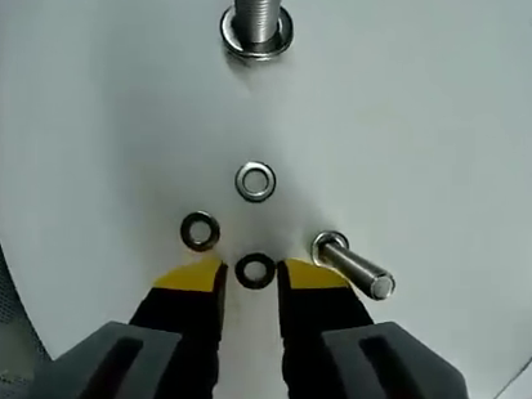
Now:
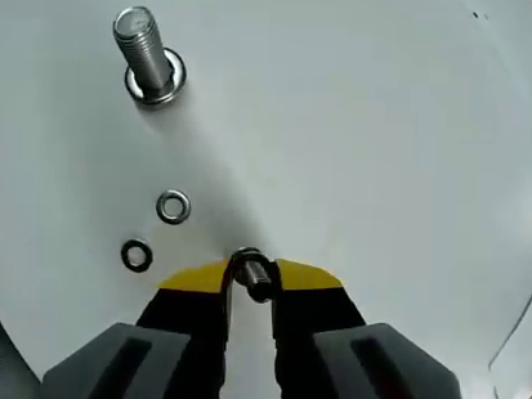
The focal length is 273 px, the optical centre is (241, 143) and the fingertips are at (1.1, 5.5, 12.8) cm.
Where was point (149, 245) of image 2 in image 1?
[217, 221]
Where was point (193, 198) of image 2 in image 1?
[279, 177]
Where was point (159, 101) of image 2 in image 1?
[256, 56]
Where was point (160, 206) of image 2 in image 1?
[239, 179]
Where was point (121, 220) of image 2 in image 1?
[186, 192]
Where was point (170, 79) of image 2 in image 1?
[277, 34]
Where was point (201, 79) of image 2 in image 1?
[302, 46]
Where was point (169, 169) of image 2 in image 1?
[255, 138]
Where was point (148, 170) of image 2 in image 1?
[231, 135]
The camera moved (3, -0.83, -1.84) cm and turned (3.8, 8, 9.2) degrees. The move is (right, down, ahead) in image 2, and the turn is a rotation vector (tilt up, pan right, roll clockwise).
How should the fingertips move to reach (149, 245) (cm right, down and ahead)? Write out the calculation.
In image 1: (217, 221)
Lens distortion: too large to triangulate
Depth by eye ≈ 13.9 cm
Right of the camera ≈ -5.1 cm
Down from the camera ≈ 5.7 cm
Offset = (right, down, depth) − fingertips = (-5.1, 5.7, 13.9) − (1.1, 5.5, 12.8) = (-6.2, 0.2, 1.1) cm
Is that point where the fingertips would close? no
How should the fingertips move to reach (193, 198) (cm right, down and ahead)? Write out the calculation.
In image 1: (279, 177)
Lens distortion: small
Without the rotation = (279, 177) rotated by (-3.8, -8, -9.2) degrees = (247, 192)
Shift in x = 247 − 193 = 54 px
Pixels from centre = 247 − 241 = 6 px
Depth = (focal length × move right − pixels from centre × move ahead) ÷ shift = (273 × 3 − 6 × (-1.84)) ÷ 54 = (819 − (-11.04)) ÷ 54 = 830.04 ÷ 54 = 15.4 cm
Right of the camera = (x − centre x) × depth ÷ focal length = (193 − 241) × 15.4 ÷ 273 = -2.7 cm
Down from the camera = (y − centre y) × depth ÷ focal length = (198 − 143) × 15.4 ÷ 273 = 3.1 cm
Offset = (right, down, depth) − fingertips = (-2.7, 3.1, 15.4) − (1.1, 5.5, 12.8) = (-3.8, -2.4, 2.6) cm
Is that point where the fingertips would close? no
